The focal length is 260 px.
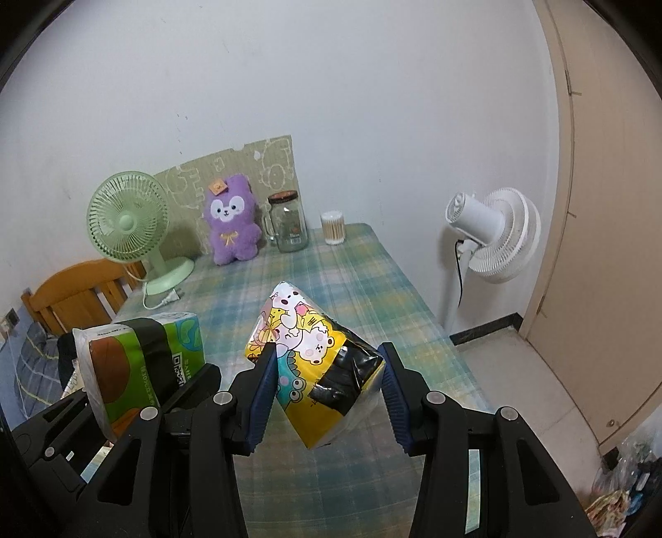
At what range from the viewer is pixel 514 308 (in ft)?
3.648

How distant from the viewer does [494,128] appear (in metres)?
0.604

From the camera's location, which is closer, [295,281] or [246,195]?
[295,281]

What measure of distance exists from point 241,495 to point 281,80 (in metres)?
0.803

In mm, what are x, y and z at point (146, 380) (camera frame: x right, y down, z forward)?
(-81, 42, 86)

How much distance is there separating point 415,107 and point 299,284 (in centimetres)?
59.2

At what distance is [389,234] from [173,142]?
0.706 m

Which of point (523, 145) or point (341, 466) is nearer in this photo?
point (341, 466)

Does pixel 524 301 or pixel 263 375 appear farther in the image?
pixel 524 301

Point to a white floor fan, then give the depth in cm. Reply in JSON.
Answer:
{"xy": [492, 232], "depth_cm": 58.1}

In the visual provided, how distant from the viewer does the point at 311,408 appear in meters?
0.101

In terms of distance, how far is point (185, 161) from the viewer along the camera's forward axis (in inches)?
22.00

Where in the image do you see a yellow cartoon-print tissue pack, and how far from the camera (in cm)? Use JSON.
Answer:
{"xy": [315, 356], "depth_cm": 10.8}

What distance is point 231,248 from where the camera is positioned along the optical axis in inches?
23.69

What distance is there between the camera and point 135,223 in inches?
17.01

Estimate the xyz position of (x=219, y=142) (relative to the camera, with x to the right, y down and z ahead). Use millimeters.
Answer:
(-289, -379, 554)

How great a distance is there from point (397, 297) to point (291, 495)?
1.112 ft

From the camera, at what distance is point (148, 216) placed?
45.2cm

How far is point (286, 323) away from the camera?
0.122 meters
